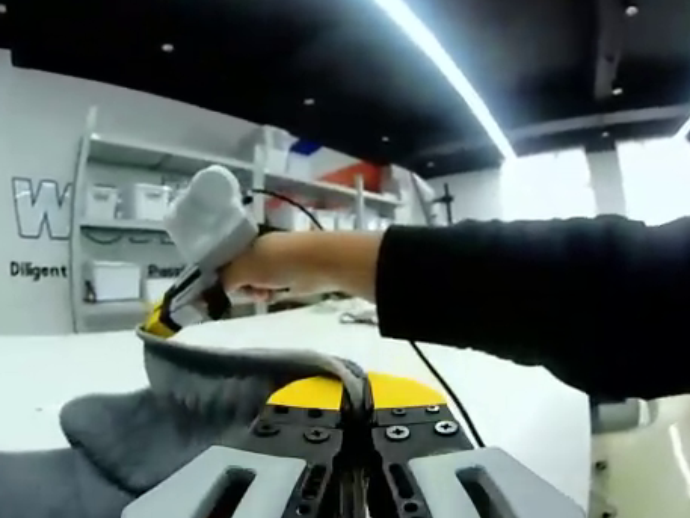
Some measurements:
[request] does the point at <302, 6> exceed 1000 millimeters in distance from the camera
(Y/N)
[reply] Y
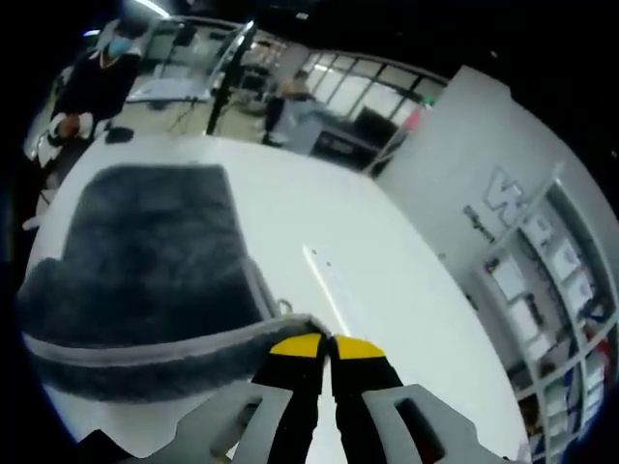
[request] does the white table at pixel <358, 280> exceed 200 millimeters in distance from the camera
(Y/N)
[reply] Y
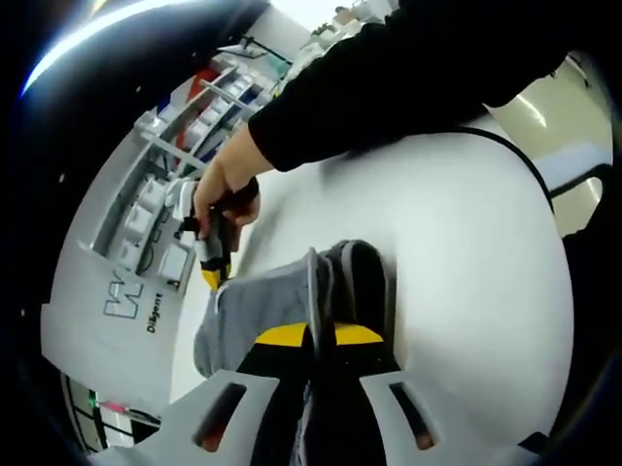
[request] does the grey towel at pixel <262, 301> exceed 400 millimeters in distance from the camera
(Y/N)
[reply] N
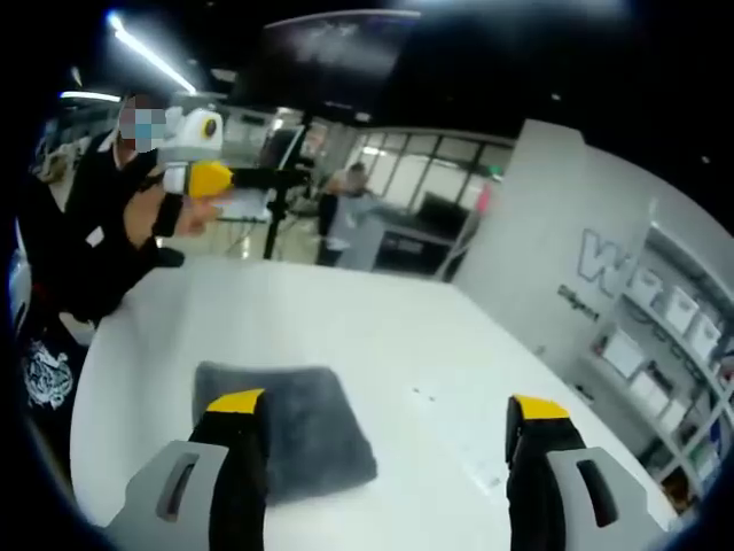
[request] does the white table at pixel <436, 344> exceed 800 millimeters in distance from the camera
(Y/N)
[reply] N
